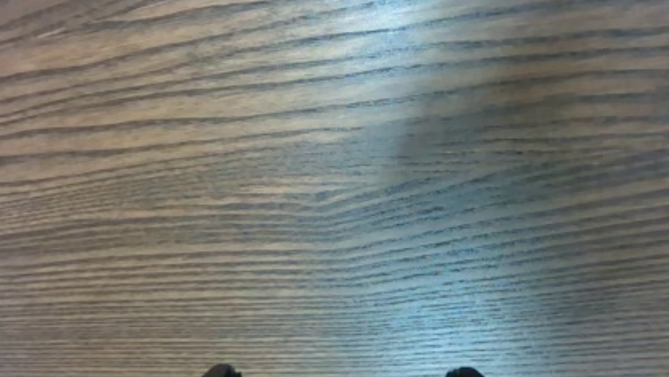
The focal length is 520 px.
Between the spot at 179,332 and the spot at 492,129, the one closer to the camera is the spot at 492,129.
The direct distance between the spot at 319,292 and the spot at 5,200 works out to 6 inches.
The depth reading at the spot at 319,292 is 8 inches.
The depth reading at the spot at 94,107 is 8 inches.
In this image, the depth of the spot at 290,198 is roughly 8 inches.
